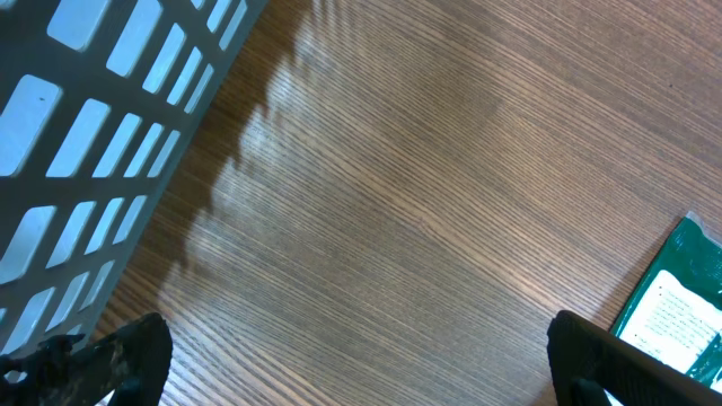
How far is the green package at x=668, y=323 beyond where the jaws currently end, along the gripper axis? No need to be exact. About 12 centimetres.
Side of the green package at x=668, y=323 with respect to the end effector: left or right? Right, as far as I can tell.
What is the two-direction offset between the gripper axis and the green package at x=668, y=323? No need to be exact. Move 21 centimetres to the right and 11 centimetres down.
